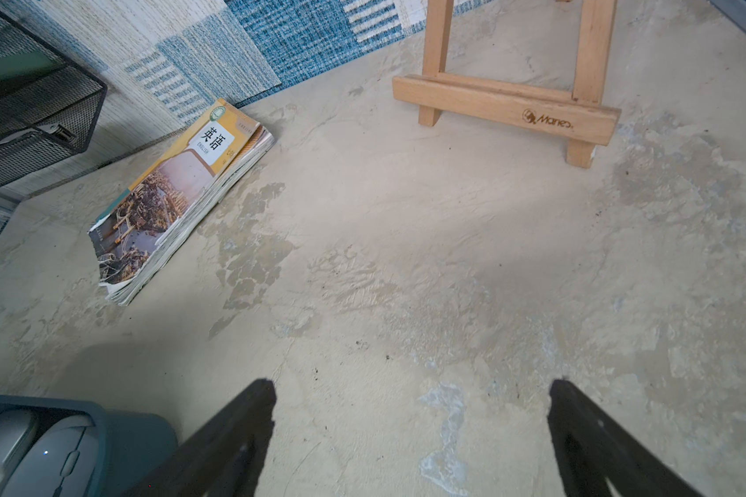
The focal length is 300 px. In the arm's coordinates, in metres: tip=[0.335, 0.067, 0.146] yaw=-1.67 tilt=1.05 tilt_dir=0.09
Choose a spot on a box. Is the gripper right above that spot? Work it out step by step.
Box: at (130, 431)
Spot straight below the gripper: (471, 416)
Gap right in the image ≈ -0.255 m
Gap up in the image ≈ -0.011 m
Image right, in the arm's axes = (cos(yaw), sin(yaw)) = (cos(-1.67), sin(-1.67)) = (-0.099, -0.995)
Image up, in the arm's axes = (-sin(yaw), cos(yaw)) = (0.995, -0.099)
Move = gap right × image right + gap up × image up = -0.255 × (-0.099, -0.995) + (-0.011) × (0.995, -0.099) = (0.014, 0.255) m
Goal = tip + move = (0.335, 0.067) + (0.014, 0.255) = (0.349, 0.322) m
Distance to move = √(0.014² + 0.255²) = 0.255 m
Lined up (within 0.02 m)? 0.255 ≥ 0.02, so no
